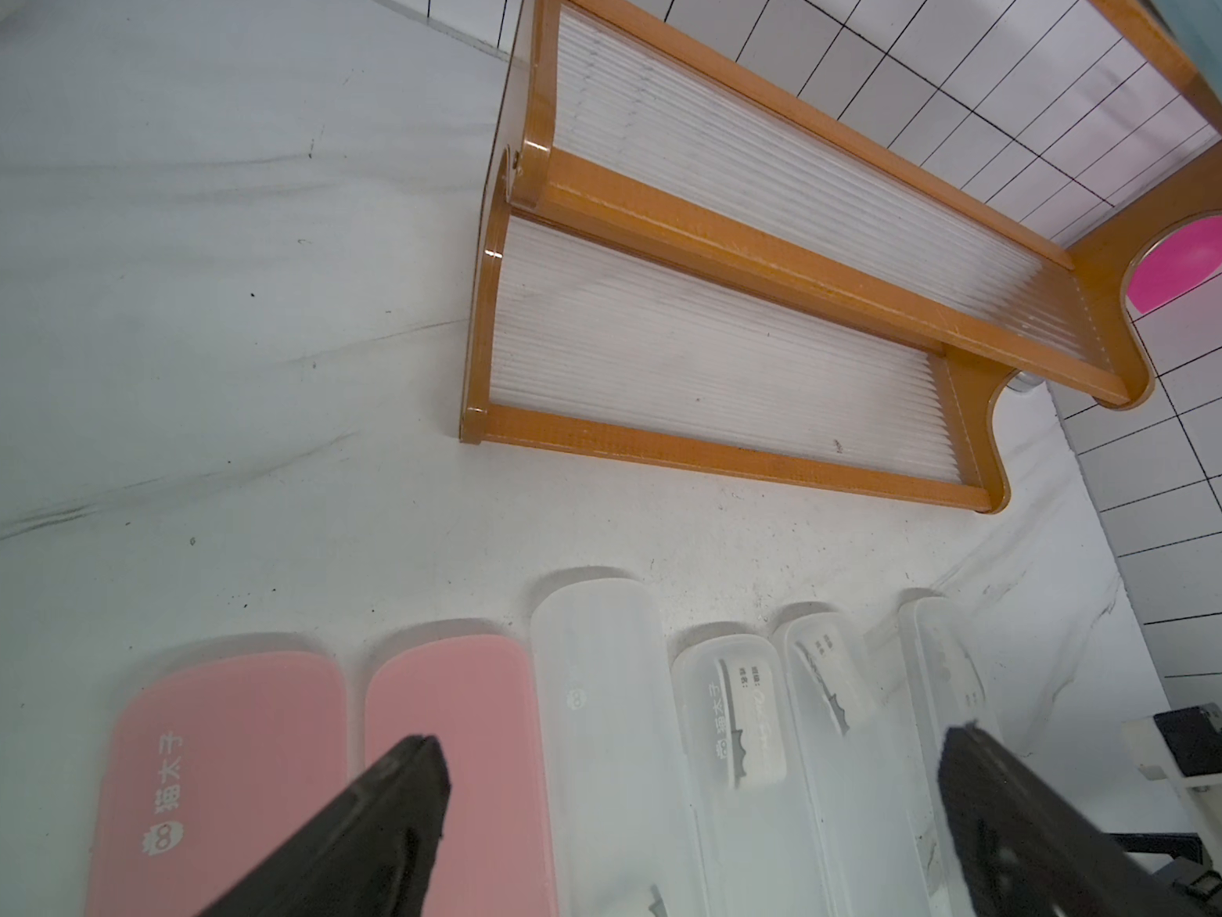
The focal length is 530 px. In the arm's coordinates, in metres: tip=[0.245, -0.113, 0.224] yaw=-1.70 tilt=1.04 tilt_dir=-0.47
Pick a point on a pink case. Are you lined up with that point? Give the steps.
Pink case: at (456, 692)
Going straight down, the gripper lands at: (467, 745)
Gap right in the picture ~ -0.009 m
Gap up in the picture ~ 0.022 m
Picture right, in the arm's axes = (cos(yaw), sin(yaw)) = (cos(-1.70), sin(-1.70)) = (-0.129, -0.992)
Picture up, in the arm's axes = (-sin(yaw), cos(yaw)) = (0.992, -0.129)
Move = gap right * picture right + gap up * picture up = -0.009 * (-0.129, -0.992) + 0.022 * (0.992, -0.129) = (0.023, 0.006) m
Target = tip + move = (0.245, -0.113) + (0.023, 0.006) = (0.268, -0.107) m
Distance to move = sqrt(0.023**2 + 0.006**2) = 0.024 m
Lined up (within 0.02 m)? 0.024 >= 0.02, so no
